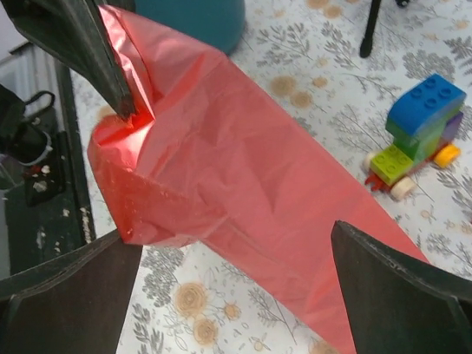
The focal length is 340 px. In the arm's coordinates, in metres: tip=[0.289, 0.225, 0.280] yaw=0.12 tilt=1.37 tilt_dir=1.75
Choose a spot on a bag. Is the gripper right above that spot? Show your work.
Bag: at (180, 175)
Going straight down, the gripper lands at: (299, 311)
Gap right in the image ≈ -0.011 m
Gap up in the image ≈ 0.009 m
Image right, in the arm's axes = (cos(yaw), sin(yaw)) = (cos(0.12), sin(0.12)) = (0.993, 0.120)
Image up, in the arm's axes = (-sin(yaw), cos(yaw)) = (-0.120, 0.993)
Move = gap right * image right + gap up * image up = -0.011 * (0.993, 0.120) + 0.009 * (-0.120, 0.993) = (-0.012, 0.008) m
Goal = tip + move = (0.289, 0.225) + (-0.012, 0.008) = (0.277, 0.233) m
Length of the move = sqrt((-0.012)^2 + 0.008^2) = 0.014 m
Lined up (within 0.02 m)? 0.014 < 0.02, so yes
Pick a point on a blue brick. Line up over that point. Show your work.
Blue brick: at (425, 104)
Going straight down, the gripper lands at: (299, 311)
Gap right in the image ≈ 0.136 m
Gap up in the image ≈ 0.150 m
Image right, in the arm's axes = (cos(yaw), sin(yaw)) = (cos(0.12), sin(0.12)) = (0.993, 0.120)
Image up, in the arm's axes = (-sin(yaw), cos(yaw)) = (-0.120, 0.993)
Move = gap right * image right + gap up * image up = 0.136 * (0.993, 0.120) + 0.150 * (-0.120, 0.993) = (0.117, 0.165) m
Goal = tip + move = (0.289, 0.225) + (0.117, 0.165) = (0.406, 0.390) m
Length of the move = sqrt(0.117^2 + 0.165^2) = 0.202 m
Lined up before moving (within 0.02 m)? 0.202 >= 0.02, so no
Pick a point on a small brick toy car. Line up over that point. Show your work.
Small brick toy car: at (423, 121)
Going straight down, the gripper lands at: (299, 311)
Gap right in the image ≈ 0.132 m
Gap up in the image ≈ 0.136 m
Image right, in the arm's axes = (cos(yaw), sin(yaw)) = (cos(0.12), sin(0.12)) = (0.993, 0.120)
Image up, in the arm's axes = (-sin(yaw), cos(yaw)) = (-0.120, 0.993)
Move = gap right * image right + gap up * image up = 0.132 * (0.993, 0.120) + 0.136 * (-0.120, 0.993) = (0.115, 0.151) m
Goal = tip + move = (0.289, 0.225) + (0.115, 0.151) = (0.404, 0.376) m
Length of the move = sqrt(0.115^2 + 0.151^2) = 0.190 m
Lined up before moving (within 0.02 m)? 0.190 >= 0.02, so no
